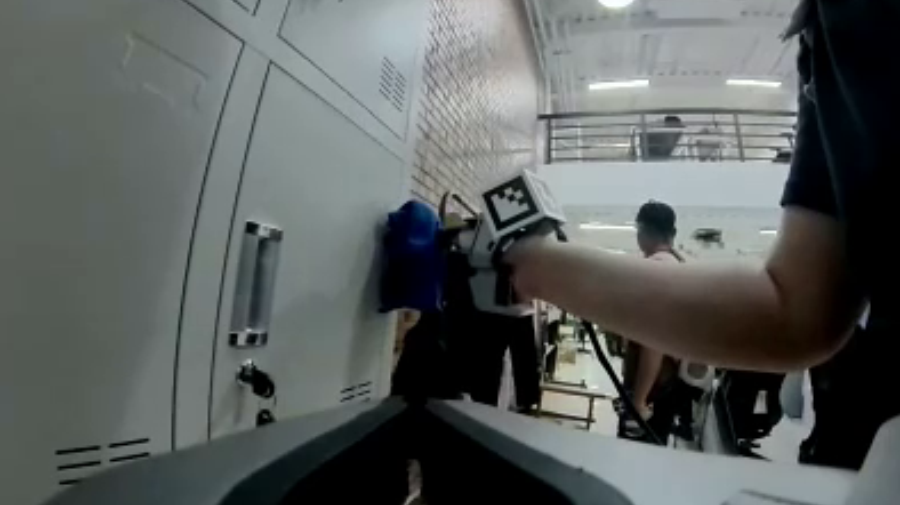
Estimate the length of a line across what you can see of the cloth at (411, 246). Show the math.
Real size ≈ 14.2 cm
Edge pixels: (411, 202), (411, 309)
Apparent size = 309 - 202 = 107 px
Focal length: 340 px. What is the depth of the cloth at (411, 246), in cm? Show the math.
Distance from the camera = focal length × real size / apparent size = 340 × 14.2 / 107 = 45.1 cm
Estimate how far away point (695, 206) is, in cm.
387.9
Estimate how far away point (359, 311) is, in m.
0.405
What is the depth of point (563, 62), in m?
4.662
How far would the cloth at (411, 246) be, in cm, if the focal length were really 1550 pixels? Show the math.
Distance from the camera = focal length × real size / apparent size = 1550 × 14.2 / 107 = 205.7 cm
